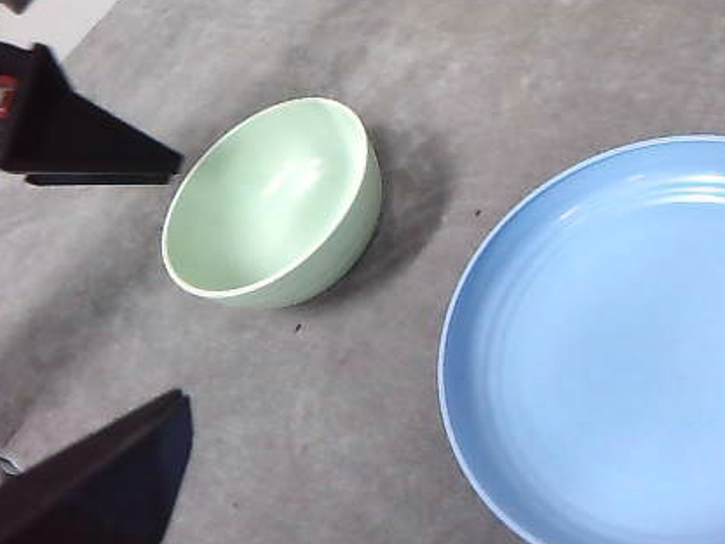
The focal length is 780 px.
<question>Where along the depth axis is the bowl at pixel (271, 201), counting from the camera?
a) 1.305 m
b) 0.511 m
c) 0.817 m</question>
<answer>b</answer>
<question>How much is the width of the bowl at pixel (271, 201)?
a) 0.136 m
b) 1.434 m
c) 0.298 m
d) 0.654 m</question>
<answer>a</answer>
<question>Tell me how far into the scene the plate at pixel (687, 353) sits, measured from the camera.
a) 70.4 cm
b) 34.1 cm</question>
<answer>b</answer>
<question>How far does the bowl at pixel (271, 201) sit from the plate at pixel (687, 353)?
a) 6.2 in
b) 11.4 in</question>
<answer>b</answer>
